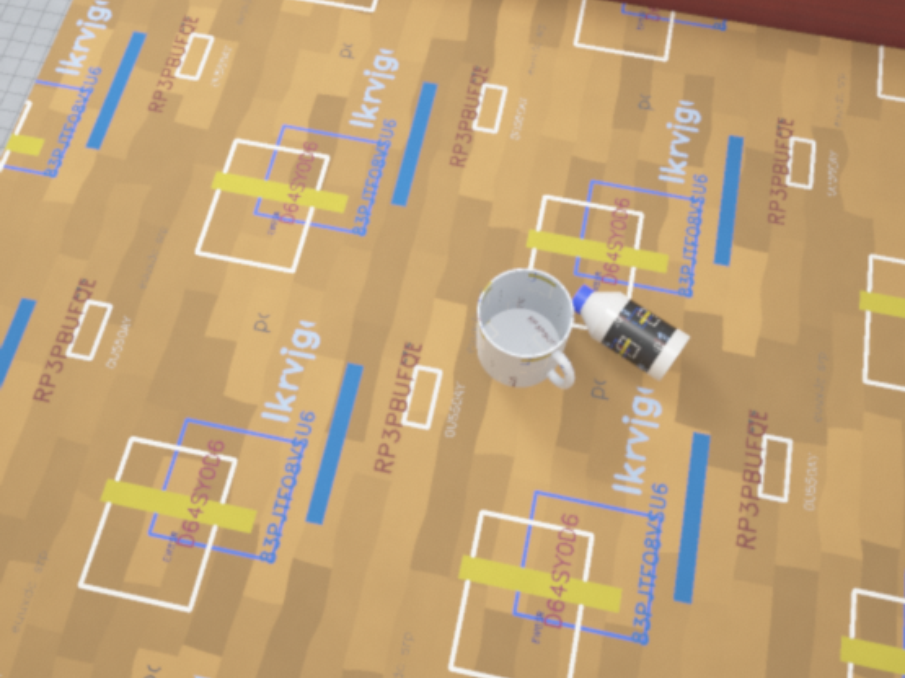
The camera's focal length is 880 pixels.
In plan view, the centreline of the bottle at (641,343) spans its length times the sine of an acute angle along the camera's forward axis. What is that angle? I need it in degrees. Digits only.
36

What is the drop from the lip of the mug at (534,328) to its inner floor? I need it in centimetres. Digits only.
9.5

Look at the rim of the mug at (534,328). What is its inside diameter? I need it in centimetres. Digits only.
9.1

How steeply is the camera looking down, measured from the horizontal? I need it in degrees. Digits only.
69

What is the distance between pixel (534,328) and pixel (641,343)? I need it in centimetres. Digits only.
12.1

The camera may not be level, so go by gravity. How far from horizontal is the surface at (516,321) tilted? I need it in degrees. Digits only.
0

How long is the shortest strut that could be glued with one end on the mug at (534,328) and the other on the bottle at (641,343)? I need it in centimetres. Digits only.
1.7

